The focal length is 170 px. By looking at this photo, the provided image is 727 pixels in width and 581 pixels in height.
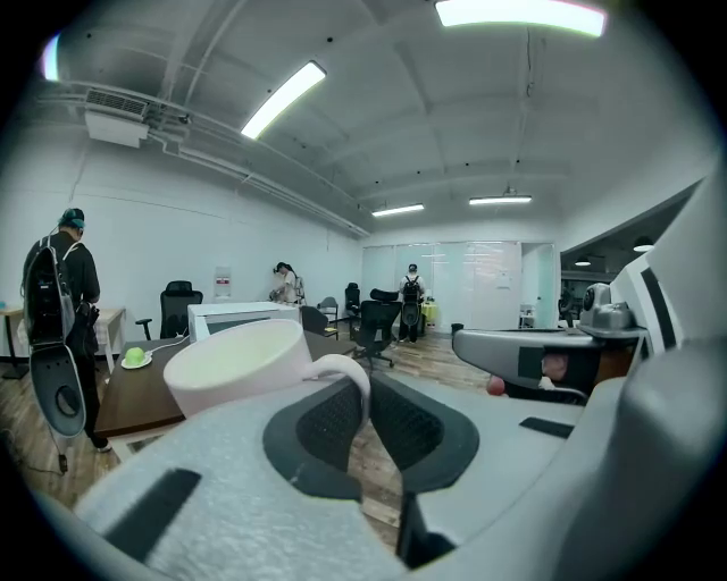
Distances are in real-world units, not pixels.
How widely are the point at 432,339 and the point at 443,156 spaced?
3.805 meters

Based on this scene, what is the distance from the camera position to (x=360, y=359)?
7.915ft

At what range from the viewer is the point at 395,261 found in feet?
15.969

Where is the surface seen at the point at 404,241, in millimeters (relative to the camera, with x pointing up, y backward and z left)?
(1349, -4741, -1186)

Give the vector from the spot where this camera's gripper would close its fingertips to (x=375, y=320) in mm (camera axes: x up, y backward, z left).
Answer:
(-334, -1915, -135)

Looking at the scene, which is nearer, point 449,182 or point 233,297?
point 233,297

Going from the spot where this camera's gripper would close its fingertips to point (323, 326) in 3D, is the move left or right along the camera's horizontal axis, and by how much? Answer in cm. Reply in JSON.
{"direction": "left", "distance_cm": 53.9}

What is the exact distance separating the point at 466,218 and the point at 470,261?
3.748 ft

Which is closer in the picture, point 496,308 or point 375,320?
point 375,320

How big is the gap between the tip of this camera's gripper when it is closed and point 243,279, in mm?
3244

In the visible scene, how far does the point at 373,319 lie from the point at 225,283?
2401 millimetres

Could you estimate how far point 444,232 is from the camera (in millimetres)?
4180

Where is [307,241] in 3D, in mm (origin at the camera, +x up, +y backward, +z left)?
(1089, -3785, 1293)

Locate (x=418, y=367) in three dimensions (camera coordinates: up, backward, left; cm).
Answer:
(-112.8, -226.3, -78.6)

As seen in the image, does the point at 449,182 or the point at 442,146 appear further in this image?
the point at 449,182

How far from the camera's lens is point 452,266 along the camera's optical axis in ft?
13.399

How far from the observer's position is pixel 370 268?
529.5 centimetres

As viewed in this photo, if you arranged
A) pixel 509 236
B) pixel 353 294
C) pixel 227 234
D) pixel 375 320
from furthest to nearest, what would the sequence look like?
pixel 353 294 > pixel 509 236 > pixel 227 234 > pixel 375 320

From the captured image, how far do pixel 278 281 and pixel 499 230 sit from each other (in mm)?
5197

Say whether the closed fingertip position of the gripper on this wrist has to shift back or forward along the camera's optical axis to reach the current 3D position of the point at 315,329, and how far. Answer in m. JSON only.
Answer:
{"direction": "forward", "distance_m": 2.142}

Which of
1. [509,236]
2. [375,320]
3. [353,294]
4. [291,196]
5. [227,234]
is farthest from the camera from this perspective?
[353,294]

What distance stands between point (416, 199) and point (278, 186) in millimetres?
3510

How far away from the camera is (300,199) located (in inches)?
114.28

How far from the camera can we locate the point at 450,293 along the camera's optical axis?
409.6 cm

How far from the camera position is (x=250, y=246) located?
268.3 cm

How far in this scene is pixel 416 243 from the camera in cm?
457.0

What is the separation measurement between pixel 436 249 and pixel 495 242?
4.946 feet
